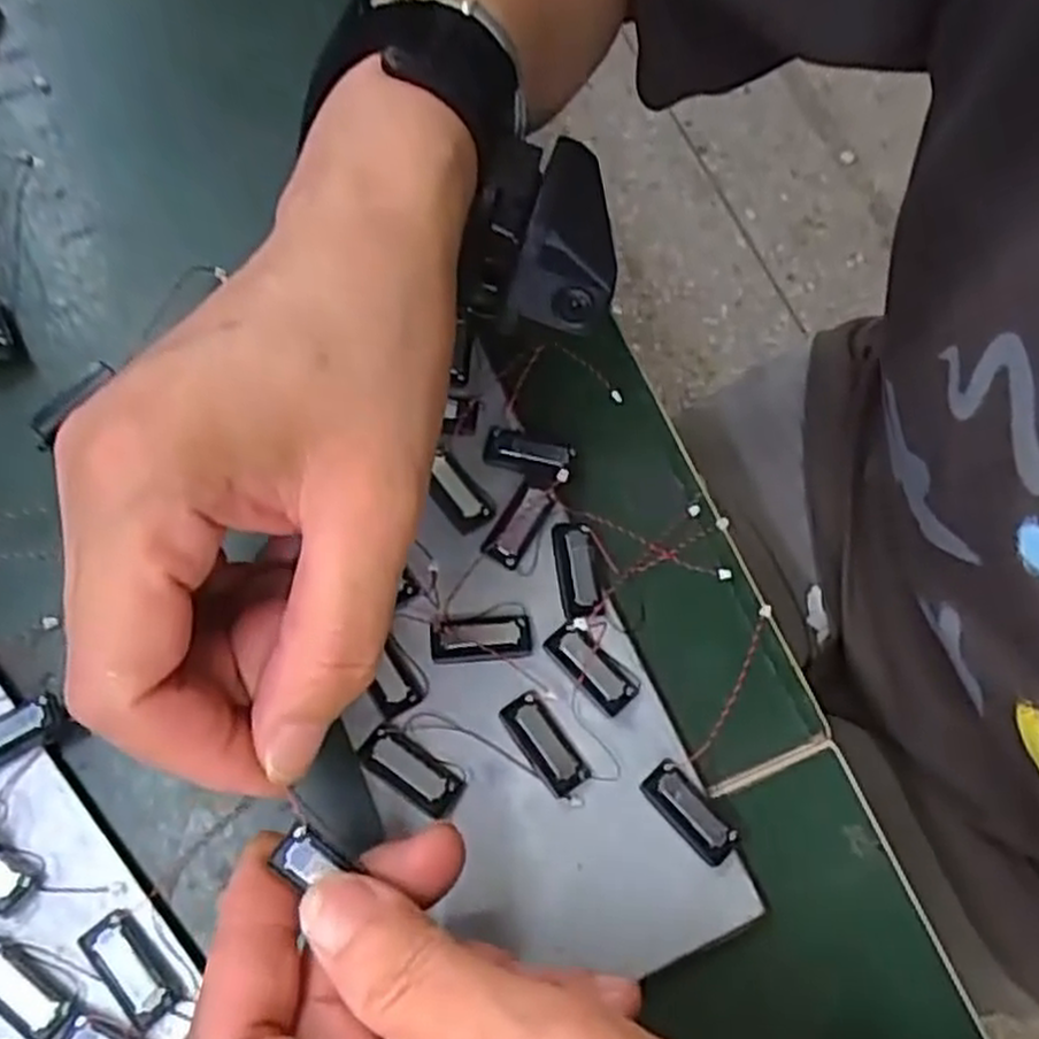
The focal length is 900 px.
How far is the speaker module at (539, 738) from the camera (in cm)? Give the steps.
Edges: (513, 699), (575, 788)
Actual span ≈ 2.9 cm
Span in the image = √((575 - 513)² + (788 - 699)²) = 108 px
Distance = focal length · actual span / span in the image = 900 · 2.9 / 108 = 24.2 cm
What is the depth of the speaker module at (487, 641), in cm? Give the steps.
Edges: (430, 643), (531, 633)
Actual span ≈ 2.8 cm
Span in the image = √((531 - 430)² + (643 - 633)²) = 101 px
Distance = focal length · actual span / span in the image = 900 · 2.8 / 101 = 25.0 cm
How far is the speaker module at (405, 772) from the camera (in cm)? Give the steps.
Edges: (367, 738), (456, 805)
Actual span ≈ 2.9 cm
Span in the image = √((456 - 367)² + (805 - 738)²) = 111 px
Distance = focal length · actual span / span in the image = 900 · 2.9 / 111 = 23.5 cm
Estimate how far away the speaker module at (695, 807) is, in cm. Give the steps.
Edges: (653, 770), (728, 855)
Actual span ≈ 3.0 cm
Span in the image = √((728 - 653)² + (855 - 770)²) = 113 px
Distance = focal length · actual span / span in the image = 900 · 3.0 / 113 = 23.9 cm
